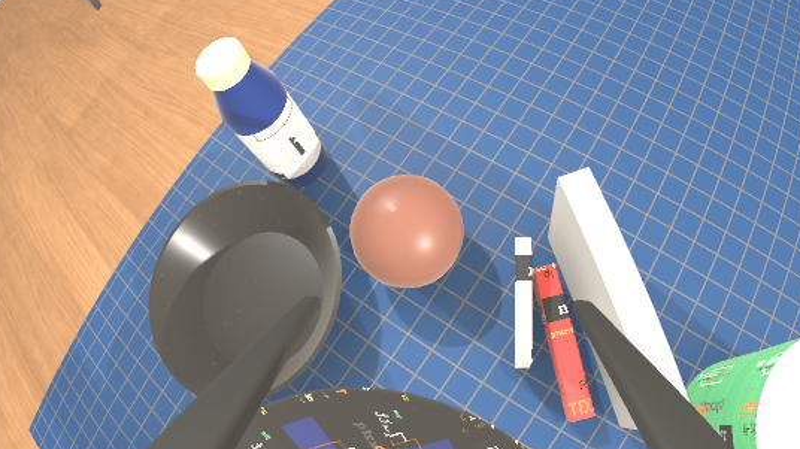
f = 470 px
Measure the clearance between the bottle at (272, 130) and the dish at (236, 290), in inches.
0.5

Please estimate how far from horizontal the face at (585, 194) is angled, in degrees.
0

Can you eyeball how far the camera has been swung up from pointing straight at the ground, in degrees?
26

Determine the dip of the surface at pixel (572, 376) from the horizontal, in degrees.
0

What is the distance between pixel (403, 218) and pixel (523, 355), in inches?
3.7

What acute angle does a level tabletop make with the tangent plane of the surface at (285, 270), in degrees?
0

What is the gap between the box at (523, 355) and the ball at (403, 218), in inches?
1.2

